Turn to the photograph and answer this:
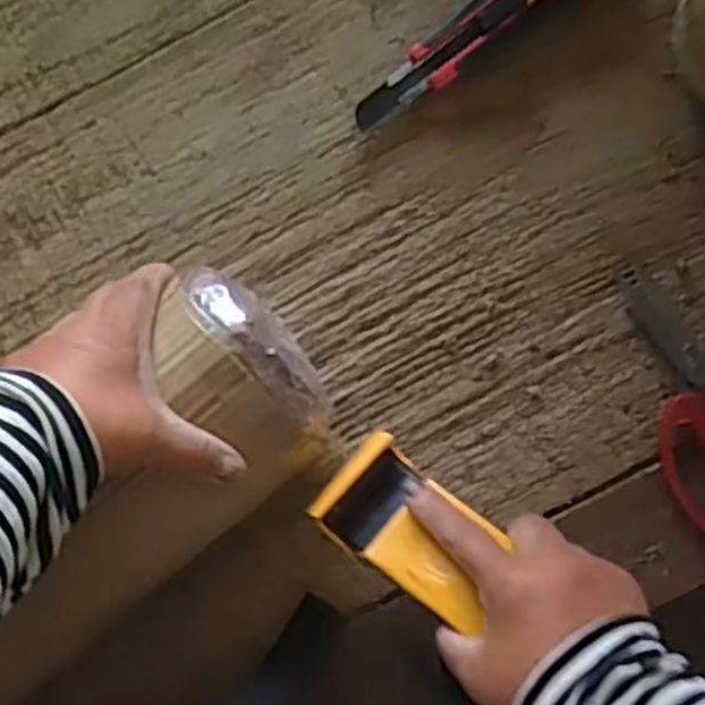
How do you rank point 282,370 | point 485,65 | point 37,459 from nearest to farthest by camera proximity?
point 37,459 < point 282,370 < point 485,65

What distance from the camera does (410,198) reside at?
56.8 cm

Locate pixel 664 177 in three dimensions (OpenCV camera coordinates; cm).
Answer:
(19.8, -11.1, 56.3)

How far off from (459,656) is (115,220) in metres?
0.338

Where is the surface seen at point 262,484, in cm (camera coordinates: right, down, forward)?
(-5.0, 7.4, 49.7)

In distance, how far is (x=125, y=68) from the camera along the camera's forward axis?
0.570 metres

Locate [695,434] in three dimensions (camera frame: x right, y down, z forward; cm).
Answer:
(21.8, 5.2, 56.1)

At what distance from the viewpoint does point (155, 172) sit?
22.46 inches

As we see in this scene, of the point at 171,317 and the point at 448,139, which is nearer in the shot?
the point at 171,317

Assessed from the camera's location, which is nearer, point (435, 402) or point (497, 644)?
point (497, 644)

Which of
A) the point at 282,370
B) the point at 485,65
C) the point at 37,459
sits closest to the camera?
the point at 37,459

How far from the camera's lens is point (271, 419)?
0.472 m

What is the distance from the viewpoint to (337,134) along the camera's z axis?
1.855 feet

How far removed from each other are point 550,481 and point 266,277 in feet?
0.740

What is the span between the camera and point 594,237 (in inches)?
22.31

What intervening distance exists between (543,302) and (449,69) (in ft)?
0.513

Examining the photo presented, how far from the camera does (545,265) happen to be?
56.9cm

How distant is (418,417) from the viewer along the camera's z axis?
576 millimetres

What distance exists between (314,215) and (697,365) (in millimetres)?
261

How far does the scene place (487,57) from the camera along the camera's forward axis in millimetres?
552

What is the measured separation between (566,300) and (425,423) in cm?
12.0

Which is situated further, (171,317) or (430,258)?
(430,258)

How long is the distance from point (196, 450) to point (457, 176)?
0.247 metres
